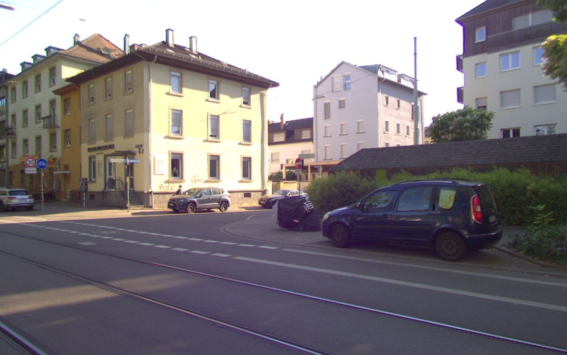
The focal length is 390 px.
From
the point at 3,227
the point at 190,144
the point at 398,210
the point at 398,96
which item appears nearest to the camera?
the point at 398,210

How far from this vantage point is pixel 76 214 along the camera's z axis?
2228cm

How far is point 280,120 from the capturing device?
6349cm

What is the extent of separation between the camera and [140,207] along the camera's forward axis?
2502 cm

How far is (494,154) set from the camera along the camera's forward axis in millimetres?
14015

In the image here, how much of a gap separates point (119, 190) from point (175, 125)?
6029mm

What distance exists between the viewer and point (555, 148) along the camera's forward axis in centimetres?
1311

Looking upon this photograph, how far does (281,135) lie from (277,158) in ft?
11.0

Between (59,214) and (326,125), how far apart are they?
36013 millimetres

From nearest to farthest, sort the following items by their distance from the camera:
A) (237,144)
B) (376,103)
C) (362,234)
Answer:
(362,234) < (237,144) < (376,103)

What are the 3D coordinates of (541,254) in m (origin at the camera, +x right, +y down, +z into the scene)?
(5.06, 1.48, 8.08)

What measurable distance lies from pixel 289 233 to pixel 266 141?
2185cm

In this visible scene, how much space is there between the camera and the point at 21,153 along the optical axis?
135 feet

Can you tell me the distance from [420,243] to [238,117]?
80.5ft

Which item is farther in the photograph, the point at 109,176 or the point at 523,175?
the point at 109,176

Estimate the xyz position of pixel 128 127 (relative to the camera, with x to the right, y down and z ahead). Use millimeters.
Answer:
(-10792, -3358, 26665)

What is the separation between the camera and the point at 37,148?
128ft

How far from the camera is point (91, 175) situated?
98.6 ft

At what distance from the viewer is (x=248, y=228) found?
1480 centimetres

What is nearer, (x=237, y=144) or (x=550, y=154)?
(x=550, y=154)

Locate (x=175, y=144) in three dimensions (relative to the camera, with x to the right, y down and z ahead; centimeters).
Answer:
(-761, -224, 2707)

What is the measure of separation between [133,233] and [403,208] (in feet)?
28.9

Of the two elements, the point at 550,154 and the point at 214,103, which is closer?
the point at 550,154
